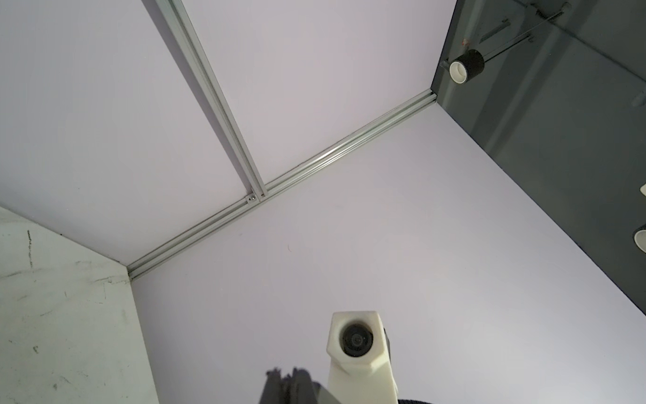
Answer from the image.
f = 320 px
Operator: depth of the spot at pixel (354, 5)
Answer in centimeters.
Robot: 58.1 cm.
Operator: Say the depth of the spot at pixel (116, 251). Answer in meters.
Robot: 0.713 m.
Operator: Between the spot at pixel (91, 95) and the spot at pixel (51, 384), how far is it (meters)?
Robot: 0.389 m.
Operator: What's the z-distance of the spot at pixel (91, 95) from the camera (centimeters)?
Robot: 44.4 cm.
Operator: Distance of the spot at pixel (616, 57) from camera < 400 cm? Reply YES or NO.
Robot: YES.
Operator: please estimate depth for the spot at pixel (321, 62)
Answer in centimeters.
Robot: 63.3 cm.
